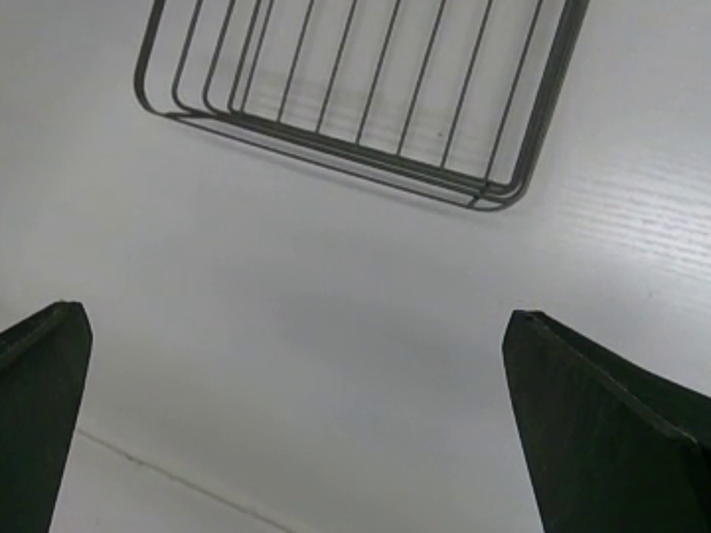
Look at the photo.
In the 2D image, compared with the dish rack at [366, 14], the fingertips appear lower.
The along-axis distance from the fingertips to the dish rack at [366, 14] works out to 37.9 centimeters.
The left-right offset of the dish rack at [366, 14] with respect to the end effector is 5.0 centimeters right.
